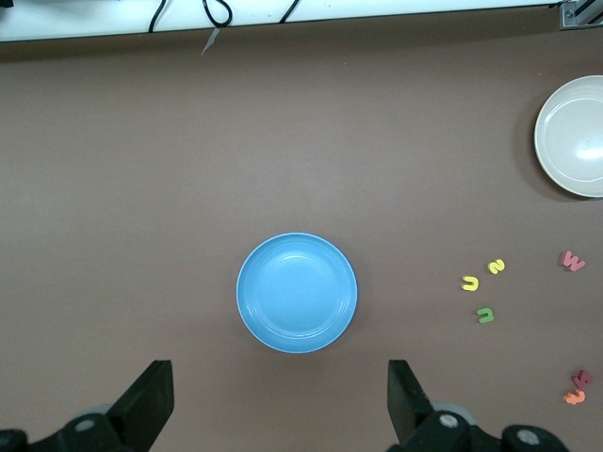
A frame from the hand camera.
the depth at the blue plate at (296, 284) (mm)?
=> 612 millimetres or so.
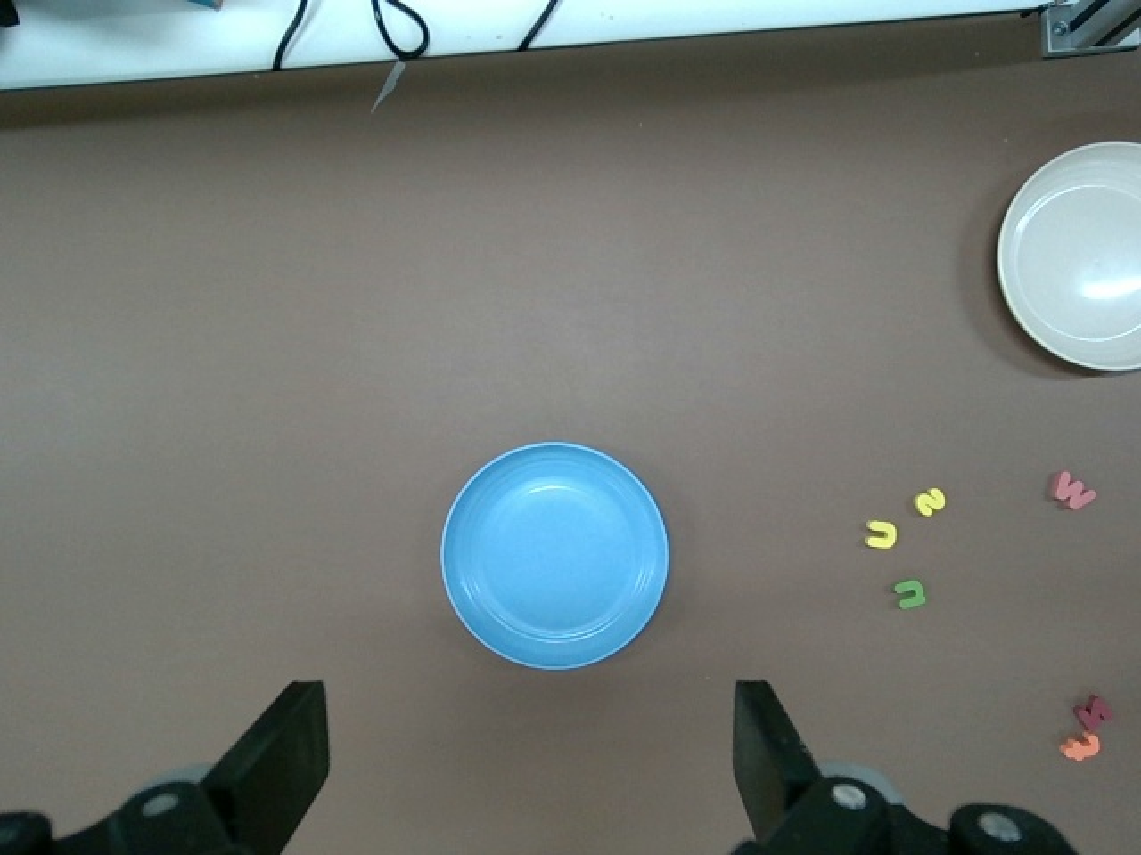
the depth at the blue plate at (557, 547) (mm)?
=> 615 millimetres or so.
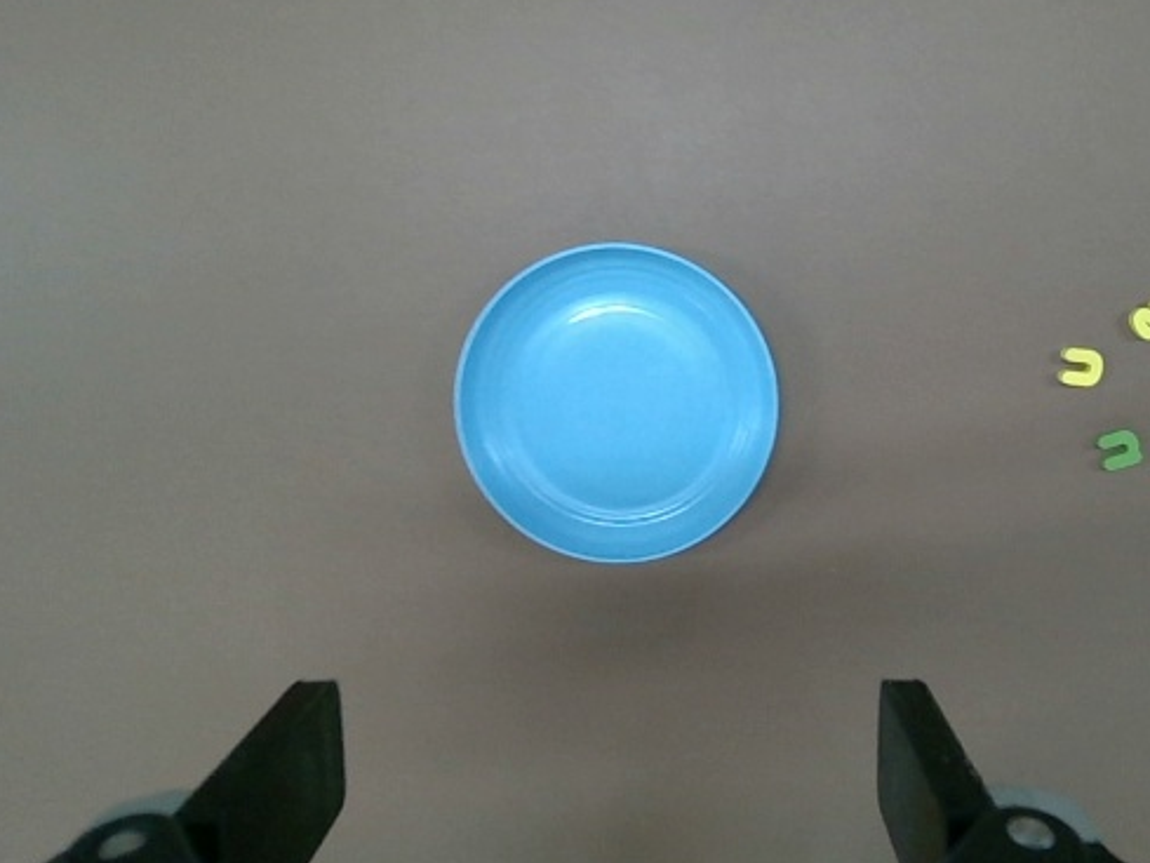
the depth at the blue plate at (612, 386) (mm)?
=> 572 millimetres or so.
